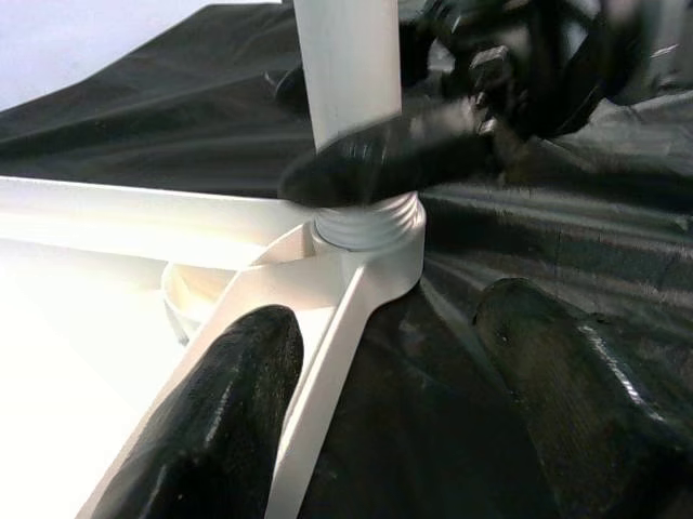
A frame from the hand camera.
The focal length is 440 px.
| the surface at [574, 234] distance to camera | 22.8 centimeters |
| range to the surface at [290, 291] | 21.1 centimeters |
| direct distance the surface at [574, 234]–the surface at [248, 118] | 26.9 centimeters |
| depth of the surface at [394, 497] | 15.2 centimeters |
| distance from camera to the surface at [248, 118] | 36.8 centimeters |
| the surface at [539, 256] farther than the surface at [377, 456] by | 6.0 centimeters |
